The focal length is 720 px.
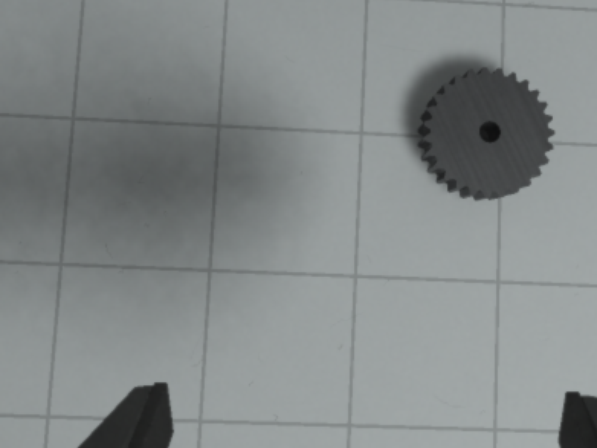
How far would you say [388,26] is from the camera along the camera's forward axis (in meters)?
0.244

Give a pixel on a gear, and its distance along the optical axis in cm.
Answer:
(503,126), 22.7 cm

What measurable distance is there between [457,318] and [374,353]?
3.0cm

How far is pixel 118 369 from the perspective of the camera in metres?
0.242

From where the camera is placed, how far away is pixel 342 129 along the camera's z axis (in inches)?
9.57

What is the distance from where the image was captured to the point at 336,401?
241 mm

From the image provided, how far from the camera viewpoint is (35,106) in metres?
0.245

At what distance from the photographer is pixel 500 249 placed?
0.241 metres

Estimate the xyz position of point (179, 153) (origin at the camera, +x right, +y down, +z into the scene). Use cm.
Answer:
(-4.0, -2.4, 24.4)

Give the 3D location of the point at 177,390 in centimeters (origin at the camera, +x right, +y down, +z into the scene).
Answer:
(-3.9, 5.4, 24.2)

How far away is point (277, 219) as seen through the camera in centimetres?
24.3

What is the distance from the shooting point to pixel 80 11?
24.5cm
